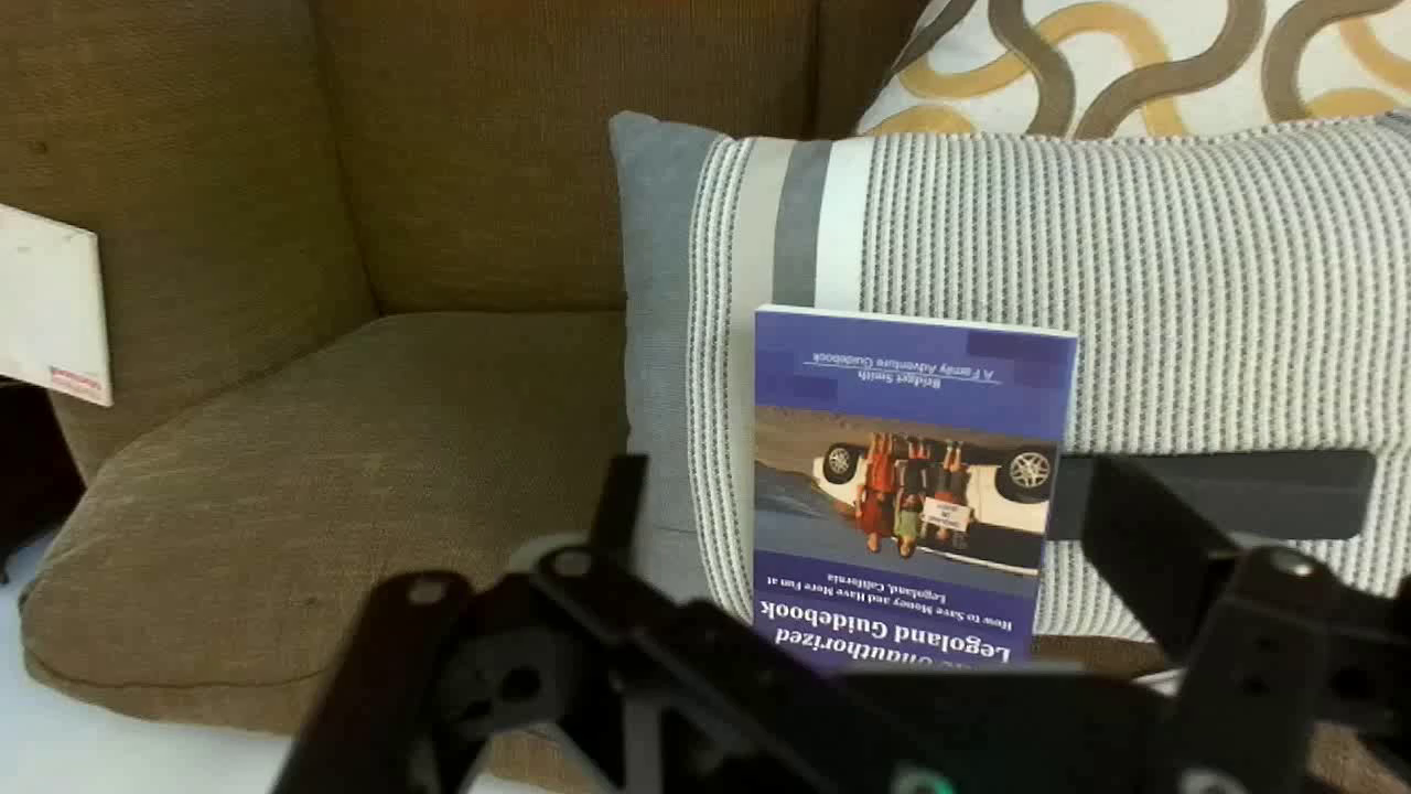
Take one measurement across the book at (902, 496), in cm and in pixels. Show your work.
Real size ≈ 15.3 cm
Edges: (755, 484), (1048, 509)
Apparent size = √((1048 - 755)² + (509 - 484)²) = 294 px
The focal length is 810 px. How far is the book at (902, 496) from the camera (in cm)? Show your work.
Distance from the camera = focal length · real size / apparent size = 810 · 15.3 / 294 = 42.2 cm
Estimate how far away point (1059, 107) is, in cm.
47.2
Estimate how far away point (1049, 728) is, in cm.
8.6
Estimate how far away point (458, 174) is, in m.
0.969
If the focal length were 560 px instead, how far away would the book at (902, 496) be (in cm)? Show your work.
Distance from the camera = focal length · real size / apparent size = 560 · 15.3 / 294 = 29.1 cm
